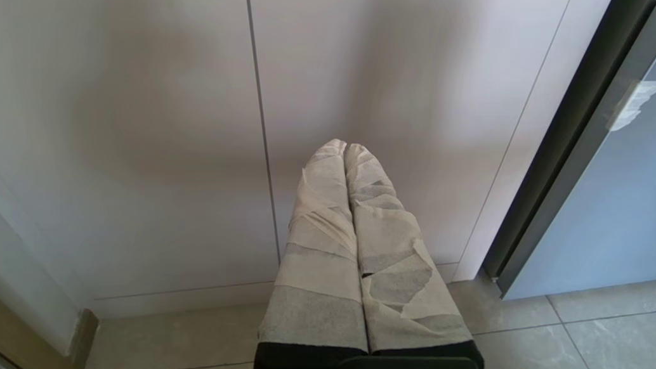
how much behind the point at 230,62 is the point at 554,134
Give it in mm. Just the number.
244

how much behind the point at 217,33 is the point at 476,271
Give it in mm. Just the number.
587

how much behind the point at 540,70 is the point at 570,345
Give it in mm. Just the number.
360

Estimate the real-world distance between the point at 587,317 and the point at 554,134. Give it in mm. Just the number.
567

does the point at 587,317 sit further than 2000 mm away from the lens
no

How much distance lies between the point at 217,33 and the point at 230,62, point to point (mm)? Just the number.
47

